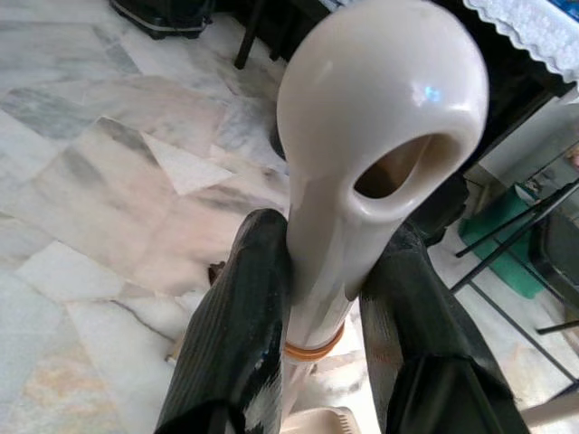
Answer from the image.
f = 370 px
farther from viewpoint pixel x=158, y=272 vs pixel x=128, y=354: pixel x=158, y=272
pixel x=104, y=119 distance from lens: 1034 mm
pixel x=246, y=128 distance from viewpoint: 1309 mm
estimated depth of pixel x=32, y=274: 752 mm
